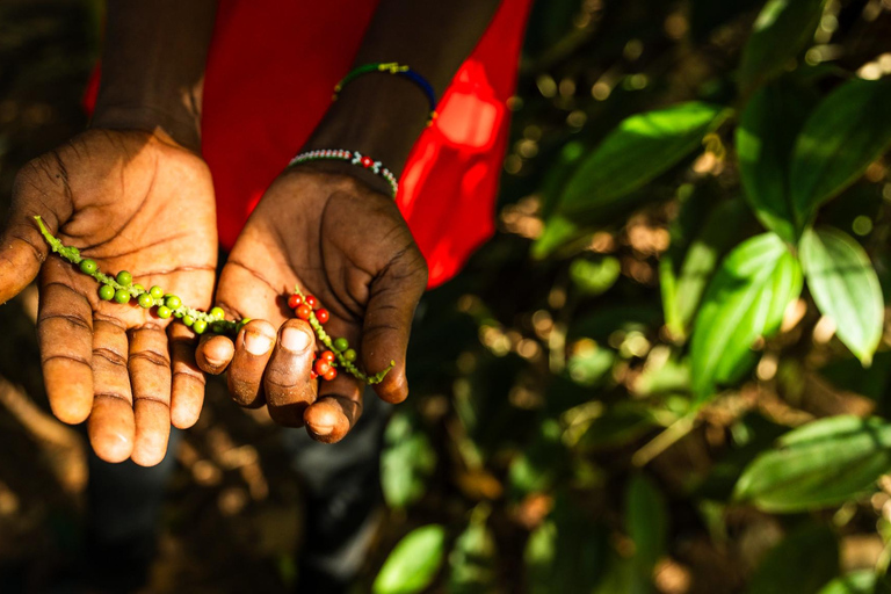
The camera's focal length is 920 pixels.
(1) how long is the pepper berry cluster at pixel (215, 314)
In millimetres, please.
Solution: around 196 mm
